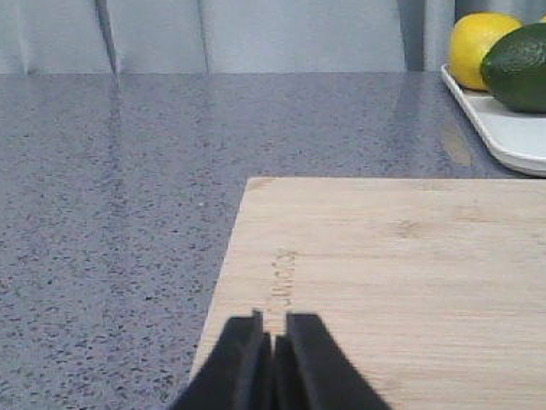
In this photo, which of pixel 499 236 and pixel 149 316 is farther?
pixel 499 236

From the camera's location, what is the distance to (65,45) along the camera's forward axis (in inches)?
26.81

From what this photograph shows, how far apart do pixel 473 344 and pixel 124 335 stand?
13.1cm

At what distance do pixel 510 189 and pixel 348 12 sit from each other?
0.348m

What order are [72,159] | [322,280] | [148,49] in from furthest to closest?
[148,49] > [72,159] > [322,280]

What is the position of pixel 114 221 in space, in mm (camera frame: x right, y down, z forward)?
(-84, 9, 378)

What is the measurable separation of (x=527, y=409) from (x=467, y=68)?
0.407 meters

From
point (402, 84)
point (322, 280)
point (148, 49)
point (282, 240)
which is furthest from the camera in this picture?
point (148, 49)

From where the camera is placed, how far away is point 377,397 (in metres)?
0.091

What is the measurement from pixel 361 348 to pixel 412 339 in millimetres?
19

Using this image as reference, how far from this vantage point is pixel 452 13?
665 millimetres

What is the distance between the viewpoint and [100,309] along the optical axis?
0.296 metres

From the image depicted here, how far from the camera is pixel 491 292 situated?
0.274 metres

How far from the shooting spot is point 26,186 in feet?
1.402

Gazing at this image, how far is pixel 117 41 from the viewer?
26.61 inches

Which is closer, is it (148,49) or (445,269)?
(445,269)

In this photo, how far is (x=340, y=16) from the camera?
66.5 cm

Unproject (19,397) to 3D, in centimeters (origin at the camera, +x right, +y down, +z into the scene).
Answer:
(-8.7, 6.6, 24.6)

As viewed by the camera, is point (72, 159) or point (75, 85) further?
point (75, 85)

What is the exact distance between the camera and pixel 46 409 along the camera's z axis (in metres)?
0.240

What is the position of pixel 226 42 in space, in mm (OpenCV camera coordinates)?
(-45, -156, 680)

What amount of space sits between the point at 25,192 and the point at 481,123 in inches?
12.42
